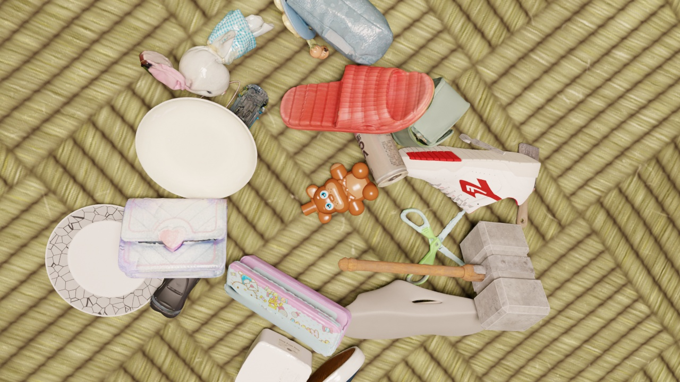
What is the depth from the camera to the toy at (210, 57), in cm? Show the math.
Opposite edges: (156, 79), (273, 25)
True span parallel to the image plane ≈ 19.7 cm
Span in pixels = √((273 - 156)² + (79 - 25)²) = 129 px
Focal length ≈ 490 px
Distance from the camera = focal length × true span / span in pixels = 490 × 19.7 / 129 = 74.8 cm
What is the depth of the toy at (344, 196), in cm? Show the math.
Opposite edges: (305, 191), (378, 191)
True span parallel to the image plane ≈ 12.0 cm
Span in pixels = 378 - 305 = 73 px
Distance from the camera = focal length × true span / span in pixels = 490 × 12.0 / 73 = 80.5 cm
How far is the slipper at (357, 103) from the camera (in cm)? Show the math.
Opposite edges: (284, 94), (430, 103)
True span parallel to the image plane ≈ 21.9 cm
Span in pixels = √((430 - 284)² + (103 - 94)²) = 146 px
Distance from the camera = focal length × true span / span in pixels = 490 × 21.9 / 146 = 73.5 cm
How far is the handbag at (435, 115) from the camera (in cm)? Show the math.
Opposite edges: (450, 85), (403, 146)
True span parallel to the image plane ≈ 12.2 cm
Span in pixels = √((450 - 403)² + (146 - 85)²) = 77 px
Distance from the camera = focal length × true span / span in pixels = 490 × 12.2 / 77 = 77.6 cm
